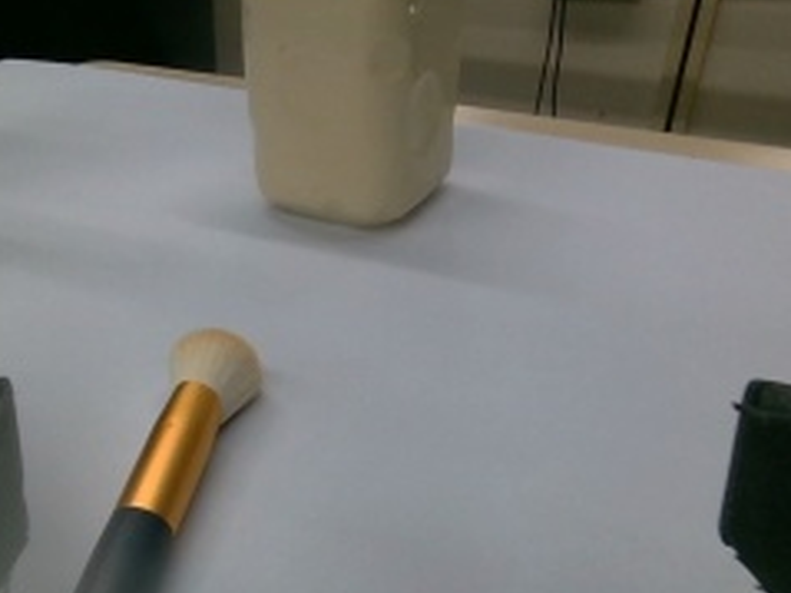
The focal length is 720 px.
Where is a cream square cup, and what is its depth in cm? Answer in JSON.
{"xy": [352, 18], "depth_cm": 28.0}
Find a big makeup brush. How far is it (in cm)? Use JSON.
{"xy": [216, 376], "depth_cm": 21.5}
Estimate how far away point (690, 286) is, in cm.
28.2
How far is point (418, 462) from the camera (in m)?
0.210
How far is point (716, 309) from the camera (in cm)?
26.8
